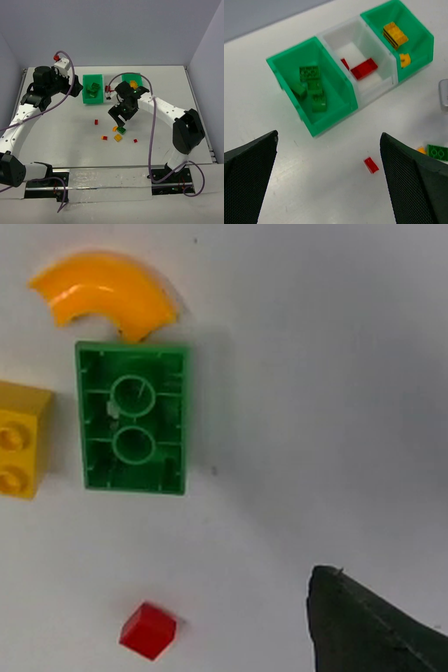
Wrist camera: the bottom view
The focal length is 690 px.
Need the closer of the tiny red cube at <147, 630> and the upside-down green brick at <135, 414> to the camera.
That's the upside-down green brick.
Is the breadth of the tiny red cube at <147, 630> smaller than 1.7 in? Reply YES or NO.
YES
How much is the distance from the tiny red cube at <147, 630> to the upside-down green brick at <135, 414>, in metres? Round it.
I get 0.10 m.
